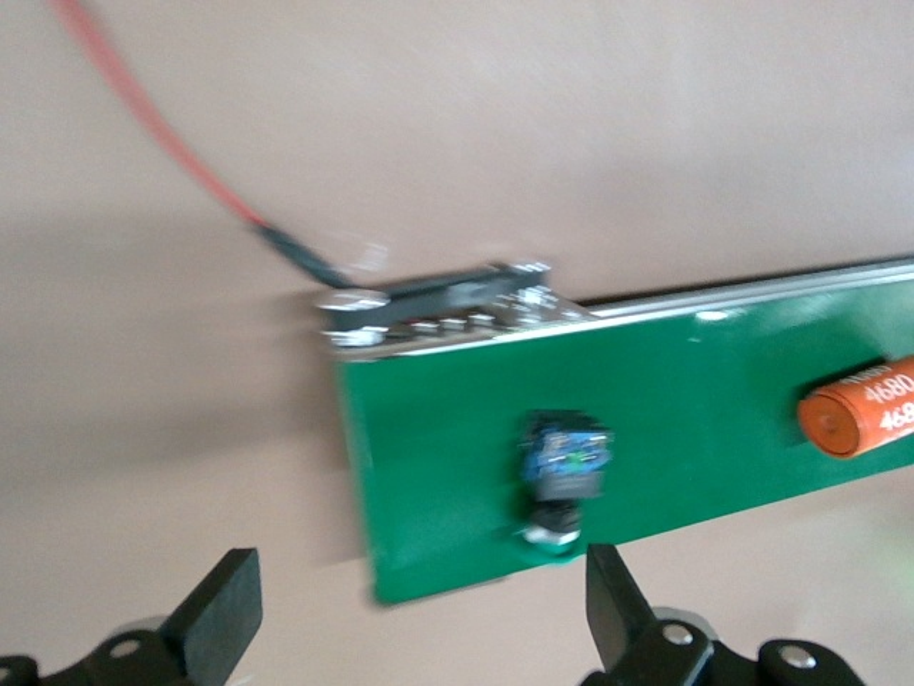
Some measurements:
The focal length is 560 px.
With depth held fixed, what translation aligns the gripper with the orange cylinder, in mm? Answer in a sentence. -> Aiming the tool tip at the orange cylinder without moving forward requires 244 mm right and 10 mm up.
What forward advance puts the fingertips level with the orange cylinder, in mm? Answer in a sentence. -> The gripper's remaining advance to be level with the orange cylinder is 161 mm.
